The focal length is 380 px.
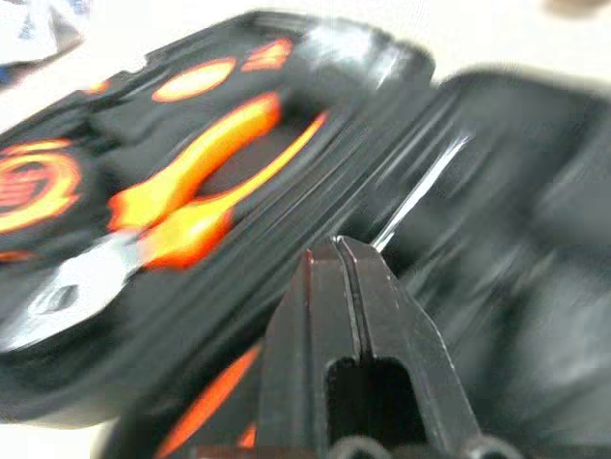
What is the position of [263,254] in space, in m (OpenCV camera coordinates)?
(-0.013, 0.008, 0.114)

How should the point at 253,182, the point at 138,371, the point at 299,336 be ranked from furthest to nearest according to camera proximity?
the point at 253,182
the point at 138,371
the point at 299,336

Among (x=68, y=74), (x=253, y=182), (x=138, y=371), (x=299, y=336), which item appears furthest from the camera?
(x=68, y=74)

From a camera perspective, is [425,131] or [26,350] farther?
[425,131]

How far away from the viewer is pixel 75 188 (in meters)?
0.128

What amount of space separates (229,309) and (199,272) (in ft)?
0.047

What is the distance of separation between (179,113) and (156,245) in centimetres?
6.4

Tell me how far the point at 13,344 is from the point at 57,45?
0.174 meters

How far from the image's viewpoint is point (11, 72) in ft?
0.671

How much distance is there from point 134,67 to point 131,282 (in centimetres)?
12.2

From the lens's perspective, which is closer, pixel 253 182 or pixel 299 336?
pixel 299 336

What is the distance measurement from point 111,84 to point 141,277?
0.106 m

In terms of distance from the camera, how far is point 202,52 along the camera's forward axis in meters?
0.182

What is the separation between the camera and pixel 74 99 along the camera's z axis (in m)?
0.171

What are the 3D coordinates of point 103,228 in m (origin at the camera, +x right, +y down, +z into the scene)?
(-0.072, 0.000, 0.135)

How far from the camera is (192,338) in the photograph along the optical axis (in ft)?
0.320

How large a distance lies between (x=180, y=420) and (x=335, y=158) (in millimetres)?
95

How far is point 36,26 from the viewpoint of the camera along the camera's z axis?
0.619ft

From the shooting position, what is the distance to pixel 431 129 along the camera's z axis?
0.151 metres

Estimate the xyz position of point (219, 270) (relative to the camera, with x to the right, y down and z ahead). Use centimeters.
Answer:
(-2.5, 1.2, 10.9)

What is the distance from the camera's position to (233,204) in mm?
123

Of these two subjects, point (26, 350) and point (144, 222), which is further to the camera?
point (144, 222)

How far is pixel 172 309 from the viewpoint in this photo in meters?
0.101
